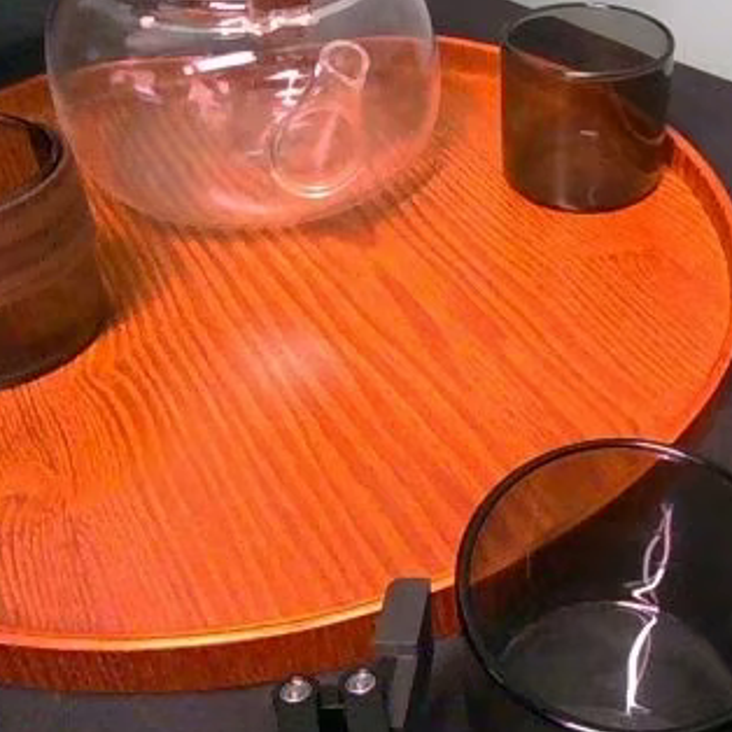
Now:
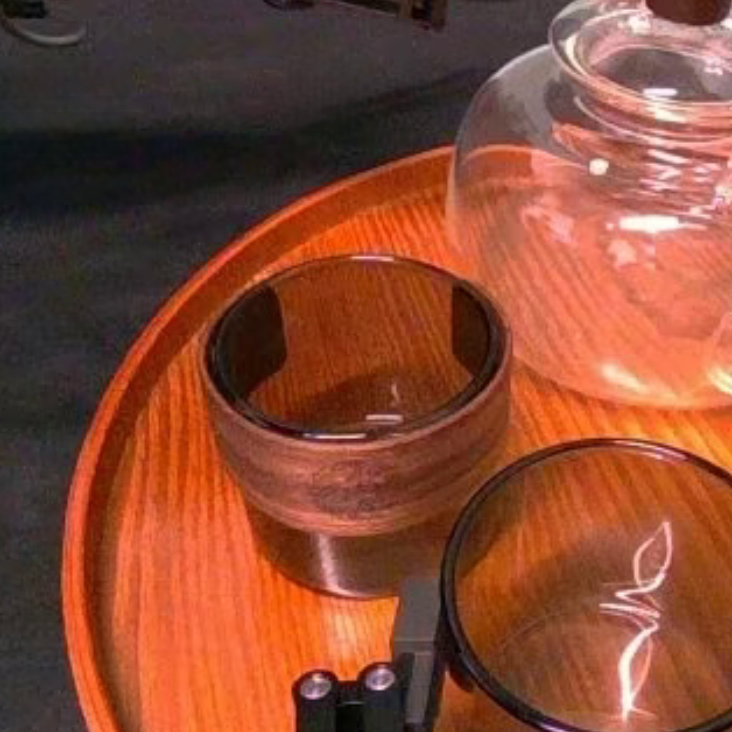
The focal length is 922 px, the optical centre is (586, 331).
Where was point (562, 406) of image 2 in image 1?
[180, 243]
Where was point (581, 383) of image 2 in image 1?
[191, 218]
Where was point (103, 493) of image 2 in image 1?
out of view
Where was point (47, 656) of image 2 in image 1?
out of view
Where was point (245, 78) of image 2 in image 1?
out of view
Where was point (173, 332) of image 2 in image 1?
out of view
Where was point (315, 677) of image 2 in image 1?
on the gripper
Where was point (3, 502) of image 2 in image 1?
out of view
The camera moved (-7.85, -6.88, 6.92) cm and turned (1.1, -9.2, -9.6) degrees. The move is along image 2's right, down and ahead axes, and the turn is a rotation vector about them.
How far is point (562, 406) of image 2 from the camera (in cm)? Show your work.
In image 1: (180, 243)
Lens distortion: small
Corrected for the turn = (180, 243) rotated by (-1.1, 9.2, 9.6) degrees = (364, 214)
Parallax in x = 364 − 562 = -198 px
Pixels from centre = 364 − 586 = -222 px
Depth = (focal length × move right − pixels from centre × move ahead) ÷ parallax = (922 × (-7.85) − (-222) × 6.92) ÷ (-198) = (-7237.7 − (-1536.24)) ÷ (-198) = -5701.46 ÷ (-198) = 28.8 cm
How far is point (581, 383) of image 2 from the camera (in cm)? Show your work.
In image 1: (191, 218)
Lens distortion: small
Corrected for the turn = (191, 218) rotated by (-1.1, 9.2, 9.6) degrees = (378, 192)
Parallax in x = 378 − 581 = -203 px
Pixels from centre = 378 − 586 = -208 px
Depth = (focal length × move right − pixels from centre × move ahead) ÷ parallax = (922 × (-7.85) − (-208) × 6.92) ÷ (-203) = (-7237.7 − (-1439.36)) ÷ (-203) = -5798.34 ÷ (-203) = 28.6 cm
